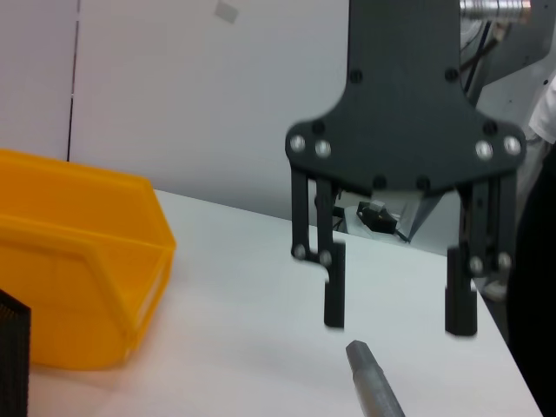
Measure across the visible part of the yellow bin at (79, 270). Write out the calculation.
True span ≈ 17.6 cm
Opposite edges: (88, 167), (88, 369)
Span in the image = 369 - 167 = 202 px
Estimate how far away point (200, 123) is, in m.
0.784
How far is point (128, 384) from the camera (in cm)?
40.7
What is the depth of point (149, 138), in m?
0.791
